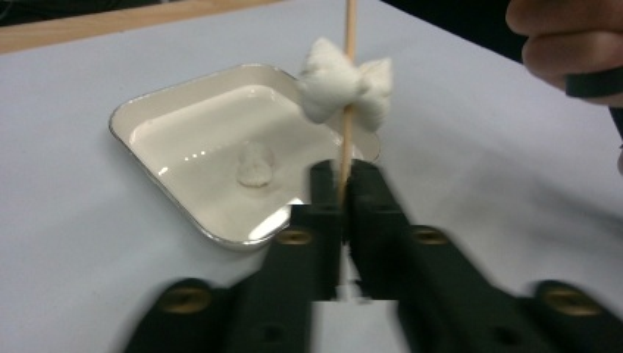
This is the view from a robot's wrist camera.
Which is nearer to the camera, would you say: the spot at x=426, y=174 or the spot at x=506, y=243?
spot at x=506, y=243
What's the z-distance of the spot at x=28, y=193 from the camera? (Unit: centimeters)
18
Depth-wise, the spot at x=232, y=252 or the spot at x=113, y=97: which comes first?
spot at x=232, y=252
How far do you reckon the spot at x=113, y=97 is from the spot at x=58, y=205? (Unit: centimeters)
11
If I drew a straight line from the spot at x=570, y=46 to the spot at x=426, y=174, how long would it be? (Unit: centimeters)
13
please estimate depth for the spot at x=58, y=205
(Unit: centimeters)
18
